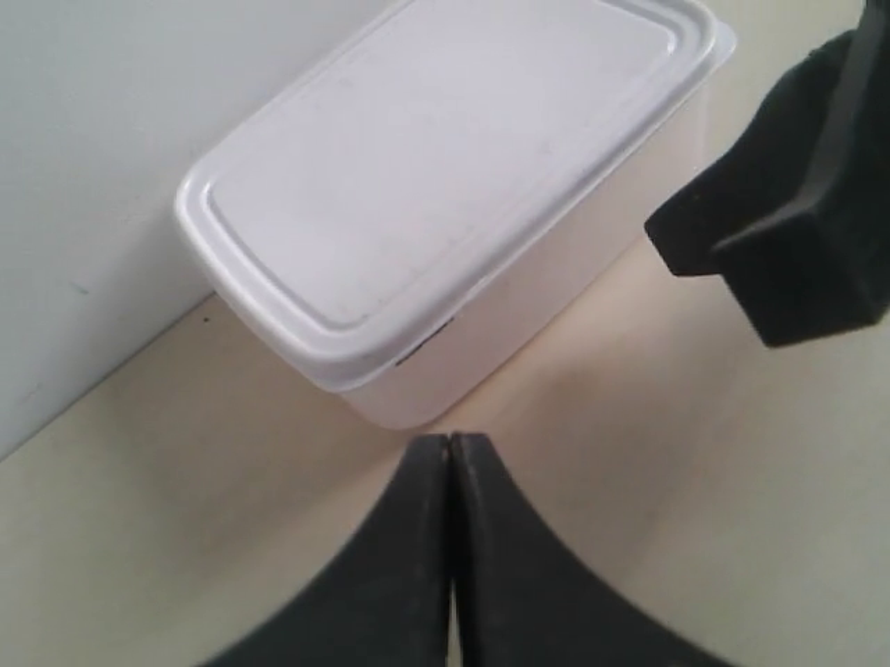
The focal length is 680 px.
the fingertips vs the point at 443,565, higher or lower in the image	higher
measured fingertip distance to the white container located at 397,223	115 mm
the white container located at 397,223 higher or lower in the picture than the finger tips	higher
